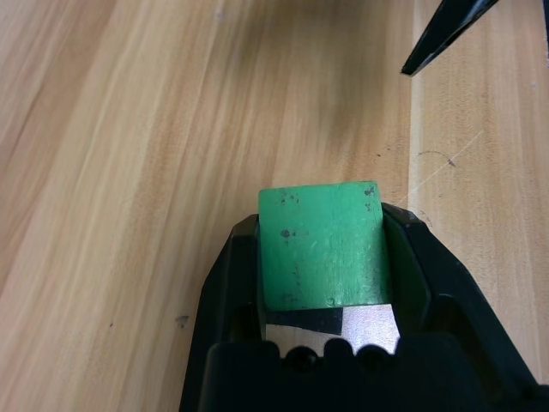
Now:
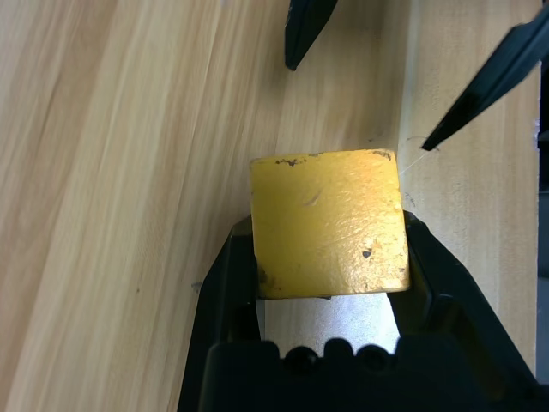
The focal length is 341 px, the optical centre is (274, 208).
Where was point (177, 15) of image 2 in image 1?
[173, 29]
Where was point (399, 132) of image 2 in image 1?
[409, 147]
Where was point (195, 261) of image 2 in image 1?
[181, 289]
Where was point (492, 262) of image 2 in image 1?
[525, 289]
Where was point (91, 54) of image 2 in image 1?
[78, 65]
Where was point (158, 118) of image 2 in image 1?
[146, 131]
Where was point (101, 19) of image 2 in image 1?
[92, 32]
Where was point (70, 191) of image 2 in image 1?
[41, 209]
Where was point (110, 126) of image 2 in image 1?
[92, 139]
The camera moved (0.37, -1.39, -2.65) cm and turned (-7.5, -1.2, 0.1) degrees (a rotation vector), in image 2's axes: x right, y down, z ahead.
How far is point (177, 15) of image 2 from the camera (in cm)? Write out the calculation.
Match in image 1: (173, 29)
Lens distortion: small
With the camera's turn undone = (173, 29) rotated by (7.5, 1.2, -0.1) degrees = (172, -31)
Disparity in y = -31 - 15 = -46 px
Pixels from centre = -31 - 208 = -239 px
Depth = (focal length × move down - pixels from centre × move ahead) / disparity = (341 × (-1.39) - (-239) × (-2.65)) / (-46) = (-473.99 - 633.35) / (-46) = -1107.34 / (-46) = 24.1 cm
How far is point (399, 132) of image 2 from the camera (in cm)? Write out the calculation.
Match in image 1: (409, 147)
Lens distortion: small
With the camera's turn undone = (409, 147) rotated by (7.5, 1.2, -0.1) degrees = (422, 99)
Disparity in y = 99 - 132 = -33 px
Pixels from centre = 99 - 208 = -109 px
Depth = (focal length × move down - pixels from centre × move ahead) / disparity = (341 × (-1.39) - (-109) × (-2.65)) / (-33) = (-473.99 - 288.85) / (-33) = -762.84 / (-33) = 23.1 cm
